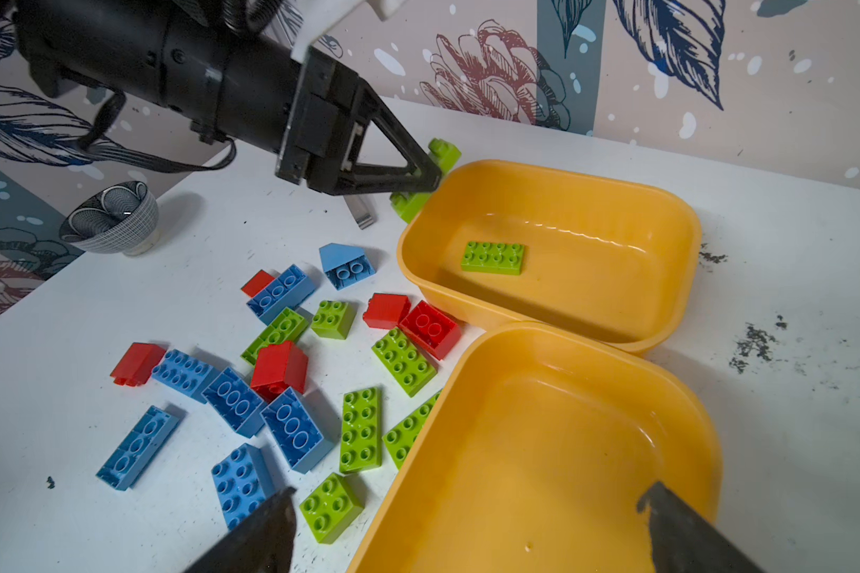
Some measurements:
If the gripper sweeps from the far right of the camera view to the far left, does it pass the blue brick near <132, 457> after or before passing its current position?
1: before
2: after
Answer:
2: after
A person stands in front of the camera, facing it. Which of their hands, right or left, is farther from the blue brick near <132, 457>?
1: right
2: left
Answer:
2: left
